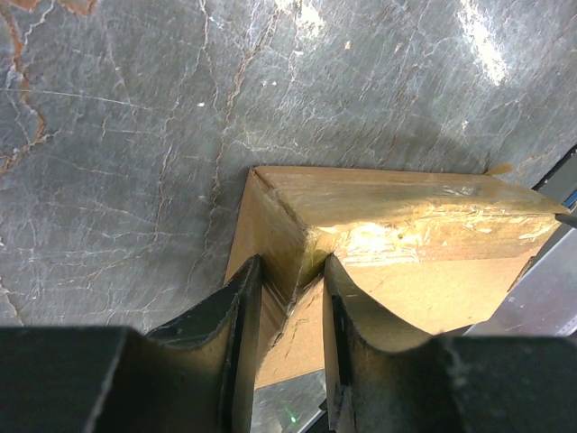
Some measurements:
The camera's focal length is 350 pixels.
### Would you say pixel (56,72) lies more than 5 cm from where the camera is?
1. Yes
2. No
1

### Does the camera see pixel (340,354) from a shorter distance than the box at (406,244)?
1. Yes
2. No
1

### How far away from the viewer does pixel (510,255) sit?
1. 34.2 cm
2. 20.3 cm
2

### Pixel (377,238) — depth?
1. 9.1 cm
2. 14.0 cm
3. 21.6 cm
2

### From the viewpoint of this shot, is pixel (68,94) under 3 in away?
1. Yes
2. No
2

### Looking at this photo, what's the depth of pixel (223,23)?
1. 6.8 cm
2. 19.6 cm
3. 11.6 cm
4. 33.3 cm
3

